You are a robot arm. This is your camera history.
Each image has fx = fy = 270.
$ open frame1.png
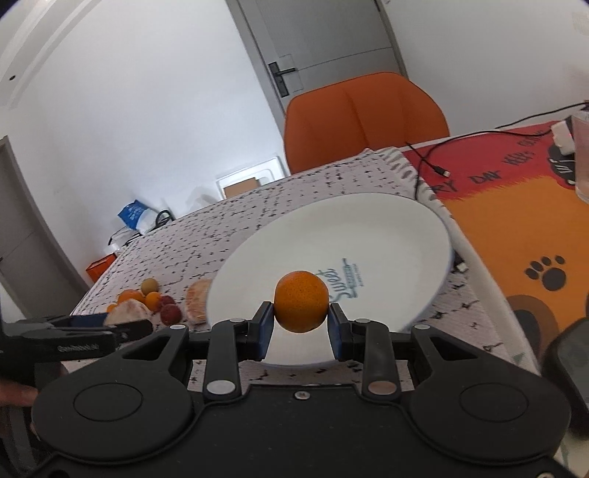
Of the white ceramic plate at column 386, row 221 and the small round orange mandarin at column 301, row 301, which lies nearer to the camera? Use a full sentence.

Between the white ceramic plate at column 386, row 221 and the small round orange mandarin at column 301, row 301, the one more in the foreground is the small round orange mandarin.

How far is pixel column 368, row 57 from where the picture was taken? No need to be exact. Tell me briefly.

Pixel column 368, row 57 is at a depth of 136 centimetres.

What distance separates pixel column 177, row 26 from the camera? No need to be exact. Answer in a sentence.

The distance between the camera and pixel column 177, row 26 comes out to 124 centimetres.

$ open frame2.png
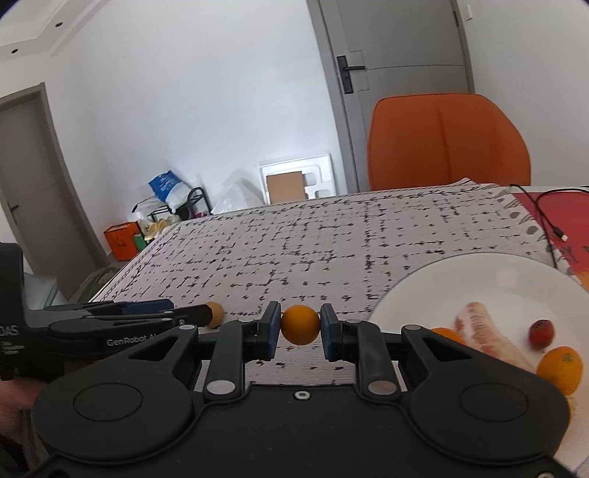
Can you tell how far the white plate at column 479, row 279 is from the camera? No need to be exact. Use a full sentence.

The picture puts the white plate at column 479, row 279 at a depth of 20 centimetres.

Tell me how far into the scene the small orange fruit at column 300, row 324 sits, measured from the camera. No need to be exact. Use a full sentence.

The small orange fruit at column 300, row 324 is at a depth of 12 centimetres.

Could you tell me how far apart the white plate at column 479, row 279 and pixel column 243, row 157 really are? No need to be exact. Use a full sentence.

The 3D distance between the white plate at column 479, row 279 and pixel column 243, row 157 comes to 175 centimetres.

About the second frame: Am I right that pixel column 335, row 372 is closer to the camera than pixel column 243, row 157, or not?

Yes

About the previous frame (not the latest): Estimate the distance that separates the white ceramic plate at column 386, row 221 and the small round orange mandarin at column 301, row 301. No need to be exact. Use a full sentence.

The Euclidean distance from the white ceramic plate at column 386, row 221 to the small round orange mandarin at column 301, row 301 measures 16 centimetres.

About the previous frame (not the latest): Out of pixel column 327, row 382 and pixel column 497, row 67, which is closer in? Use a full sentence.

Between pixel column 327, row 382 and pixel column 497, row 67, the one that comes first in depth is pixel column 327, row 382.

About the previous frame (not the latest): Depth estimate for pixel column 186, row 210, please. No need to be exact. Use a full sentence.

The distance from the camera to pixel column 186, row 210 is 194 centimetres.

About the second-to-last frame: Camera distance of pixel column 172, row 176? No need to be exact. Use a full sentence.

Pixel column 172, row 176 has a depth from the camera of 181 centimetres.

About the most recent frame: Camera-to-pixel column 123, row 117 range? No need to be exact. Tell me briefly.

Pixel column 123, row 117 sits 169 centimetres from the camera.

